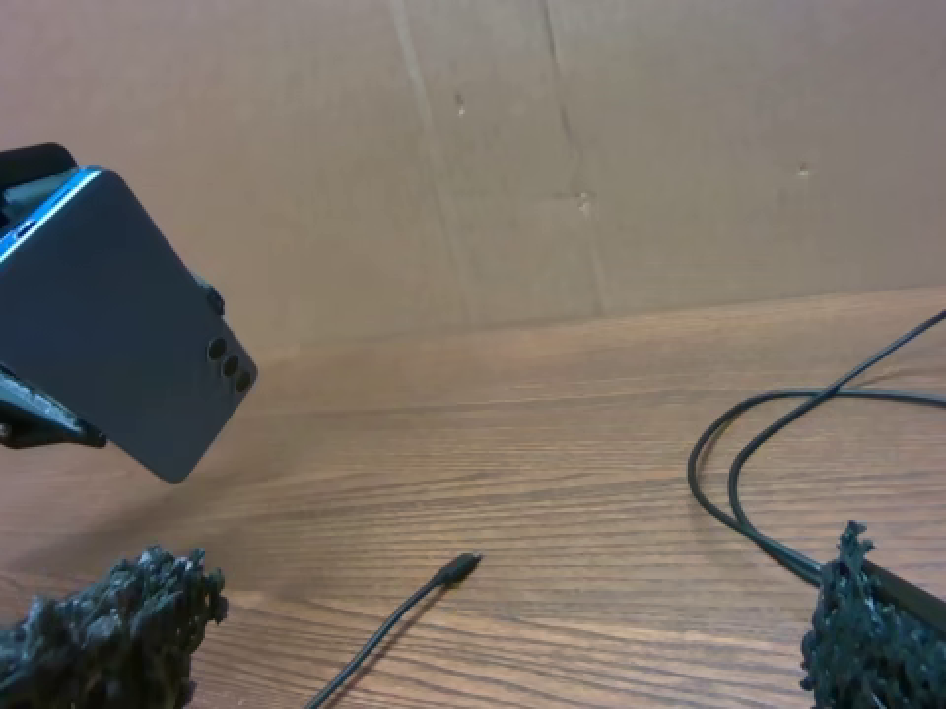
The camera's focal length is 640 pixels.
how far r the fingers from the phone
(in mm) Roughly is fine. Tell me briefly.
My estimate: 229 millimetres.
